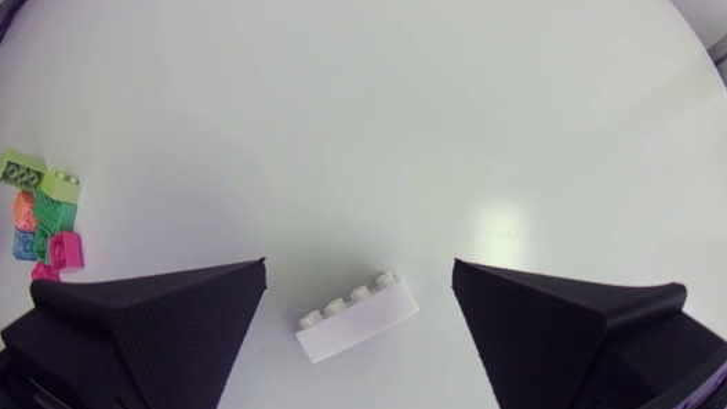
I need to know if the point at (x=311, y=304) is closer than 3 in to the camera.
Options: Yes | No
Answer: No
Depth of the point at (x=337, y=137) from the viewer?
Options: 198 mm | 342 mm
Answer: 198 mm
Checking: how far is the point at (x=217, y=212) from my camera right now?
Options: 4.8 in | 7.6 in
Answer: 7.6 in
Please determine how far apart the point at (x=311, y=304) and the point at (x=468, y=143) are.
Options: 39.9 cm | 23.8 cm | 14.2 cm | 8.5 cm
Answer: 14.2 cm
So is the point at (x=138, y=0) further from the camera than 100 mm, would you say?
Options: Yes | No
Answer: Yes
